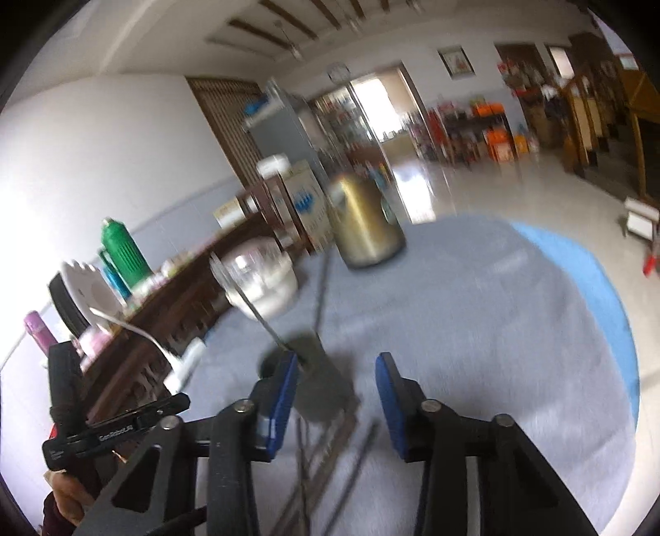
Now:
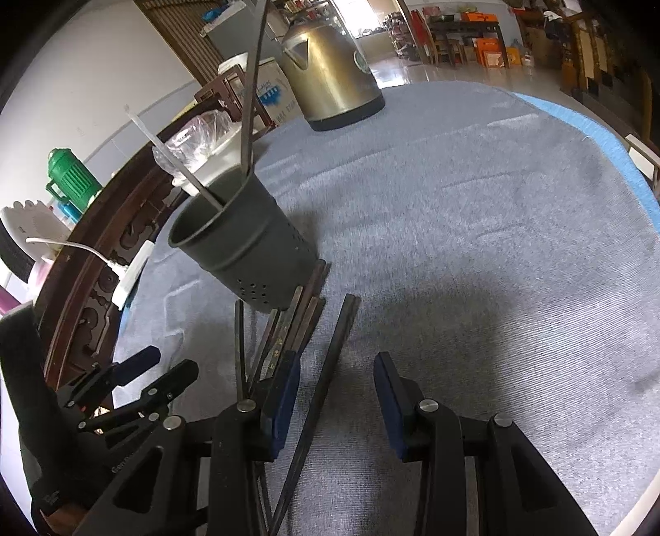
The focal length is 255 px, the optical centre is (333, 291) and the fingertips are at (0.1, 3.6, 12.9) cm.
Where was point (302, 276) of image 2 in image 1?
[342, 404]
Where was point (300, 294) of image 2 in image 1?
[341, 415]
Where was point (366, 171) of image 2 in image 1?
[390, 320]
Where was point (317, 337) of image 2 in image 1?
[351, 441]
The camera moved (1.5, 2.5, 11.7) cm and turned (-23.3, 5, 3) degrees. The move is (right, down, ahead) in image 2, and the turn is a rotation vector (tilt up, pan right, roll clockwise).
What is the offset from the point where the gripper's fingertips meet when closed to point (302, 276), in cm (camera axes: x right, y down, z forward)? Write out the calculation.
Match in image 1: (342, 404)
Lens distortion: too large to triangulate
Depth ≈ 20.2 cm
Right of the camera = (x - centre x) · depth / focal length = (302 - 333) · 20.2 / 255 = -2.5 cm
Down from the camera = (y - centre y) · depth / focal length = (276 - 291) · 20.2 / 255 = -1.2 cm
From the fingertips = (right, down, depth) - fingertips = (-2.5, -1.2, 20.2) - (0.1, 3.6, 12.9) = (-2.6, -4.8, 7.3) cm
Between the fingers? no
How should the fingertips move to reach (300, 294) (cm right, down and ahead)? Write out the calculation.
Match in image 1: (341, 415)
Lens distortion: too large to triangulate
Depth ≈ 19.9 cm
Right of the camera = (x - centre x) · depth / focal length = (300 - 333) · 19.9 / 255 = -2.6 cm
Down from the camera = (y - centre y) · depth / focal length = (294 - 291) · 19.9 / 255 = 0.2 cm
From the fingertips = (right, down, depth) - fingertips = (-2.6, 0.2, 19.9) - (0.1, 3.6, 12.9) = (-2.7, -3.4, 7.0) cm
Between the fingers? no
